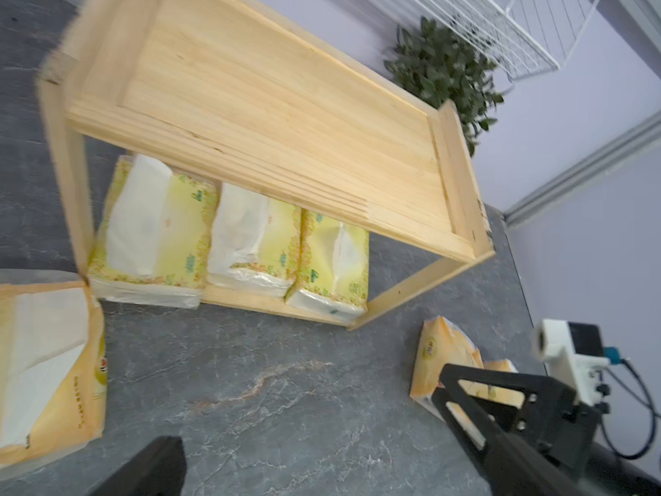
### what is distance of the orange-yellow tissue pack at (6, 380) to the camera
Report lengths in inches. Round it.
approx. 9 in

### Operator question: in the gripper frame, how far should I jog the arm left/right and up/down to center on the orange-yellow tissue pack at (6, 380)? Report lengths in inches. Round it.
left 9 in, then down 4 in

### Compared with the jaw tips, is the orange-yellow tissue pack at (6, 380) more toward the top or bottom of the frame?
top

